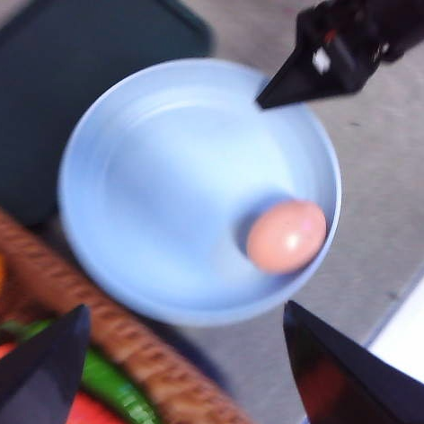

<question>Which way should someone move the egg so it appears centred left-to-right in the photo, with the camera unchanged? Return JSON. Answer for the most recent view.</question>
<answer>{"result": "left"}</answer>
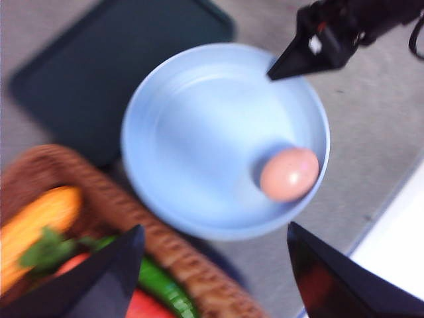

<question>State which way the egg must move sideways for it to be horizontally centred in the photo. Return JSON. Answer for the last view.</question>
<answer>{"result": "left"}</answer>
